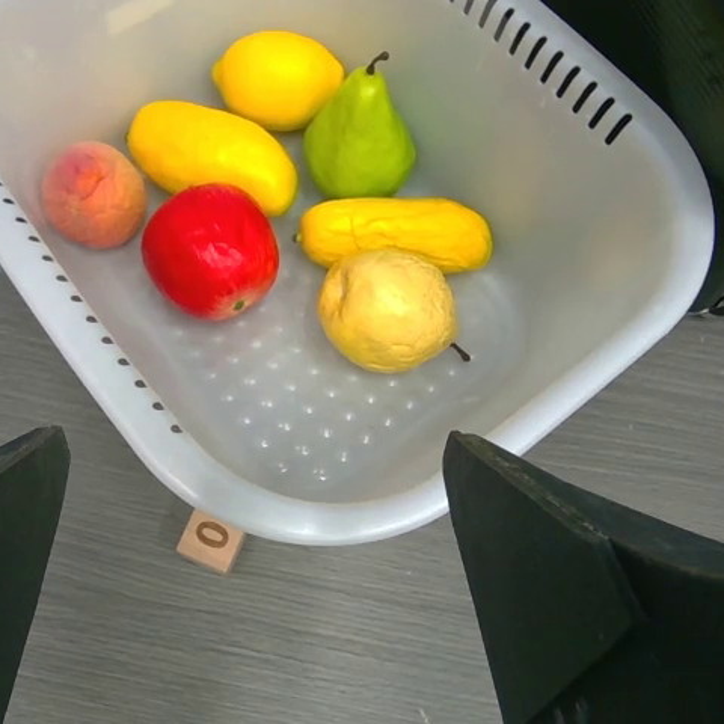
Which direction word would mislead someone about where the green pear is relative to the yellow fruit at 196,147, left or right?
left
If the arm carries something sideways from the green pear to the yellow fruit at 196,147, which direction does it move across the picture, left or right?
left
